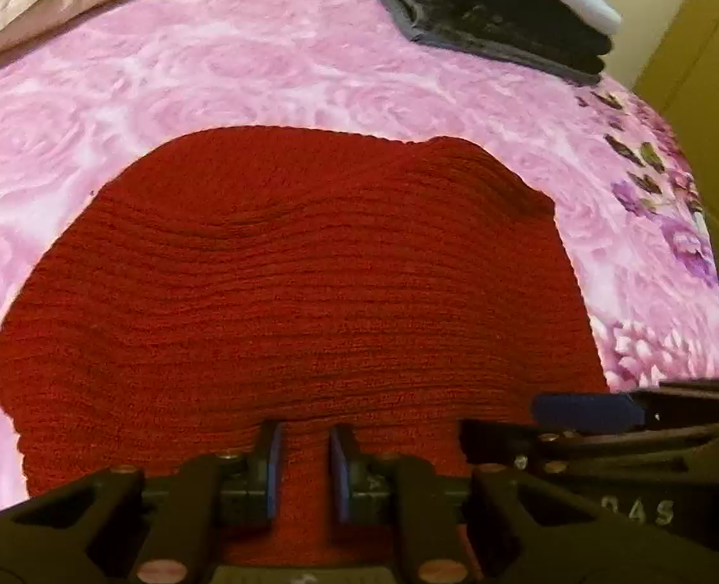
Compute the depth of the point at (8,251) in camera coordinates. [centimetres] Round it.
Approximately 24 cm

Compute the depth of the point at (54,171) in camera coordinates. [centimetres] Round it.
Approximately 29 cm

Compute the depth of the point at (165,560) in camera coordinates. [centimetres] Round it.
Approximately 6 cm

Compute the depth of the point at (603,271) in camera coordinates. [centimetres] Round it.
Approximately 39 cm

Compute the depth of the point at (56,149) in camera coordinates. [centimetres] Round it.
Approximately 30 cm

